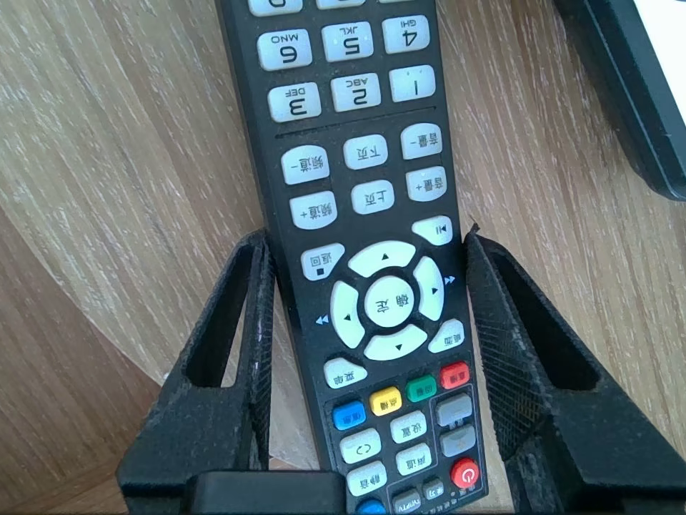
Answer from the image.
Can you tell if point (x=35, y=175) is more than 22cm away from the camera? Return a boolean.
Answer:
False
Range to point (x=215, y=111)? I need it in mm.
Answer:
120mm.
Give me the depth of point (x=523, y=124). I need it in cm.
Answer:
13.7cm.
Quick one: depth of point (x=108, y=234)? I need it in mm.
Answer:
121mm.
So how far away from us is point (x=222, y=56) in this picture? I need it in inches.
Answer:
4.6in.
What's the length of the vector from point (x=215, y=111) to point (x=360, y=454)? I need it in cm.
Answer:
9.8cm.
